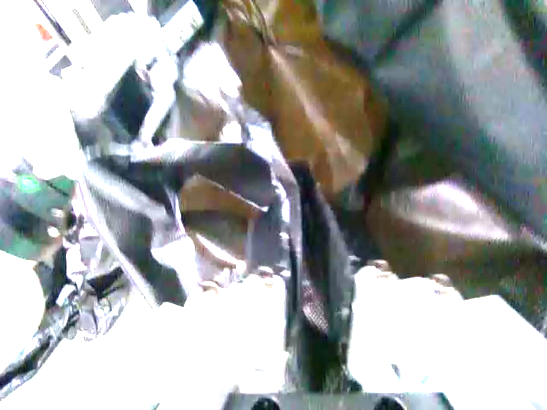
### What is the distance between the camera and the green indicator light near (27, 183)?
16.2 centimeters.

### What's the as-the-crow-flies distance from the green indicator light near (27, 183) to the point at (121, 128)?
5.8 centimeters.

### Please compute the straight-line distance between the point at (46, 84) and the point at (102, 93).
3.1 centimeters.

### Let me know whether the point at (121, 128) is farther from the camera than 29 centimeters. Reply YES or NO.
NO.

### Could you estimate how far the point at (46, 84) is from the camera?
15.6 centimeters.

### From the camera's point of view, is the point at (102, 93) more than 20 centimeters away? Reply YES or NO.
NO.

